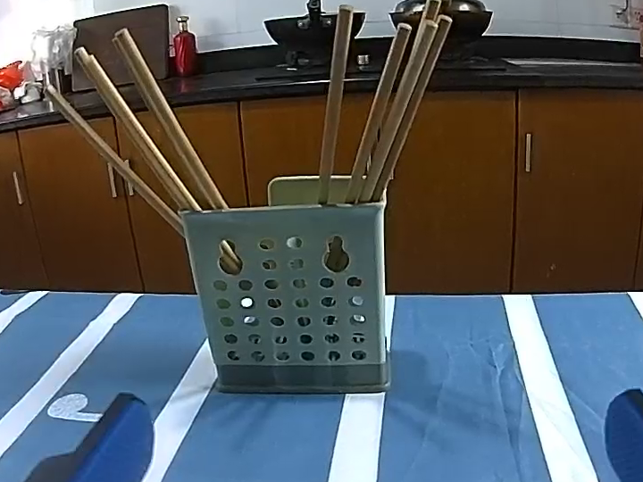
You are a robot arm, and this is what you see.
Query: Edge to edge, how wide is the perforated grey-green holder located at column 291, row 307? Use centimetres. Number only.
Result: 12.9
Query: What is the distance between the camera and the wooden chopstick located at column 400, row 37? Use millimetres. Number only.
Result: 268
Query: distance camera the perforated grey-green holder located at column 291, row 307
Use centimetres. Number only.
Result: 36.7
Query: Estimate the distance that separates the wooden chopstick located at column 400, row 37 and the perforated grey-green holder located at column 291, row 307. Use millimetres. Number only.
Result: 192
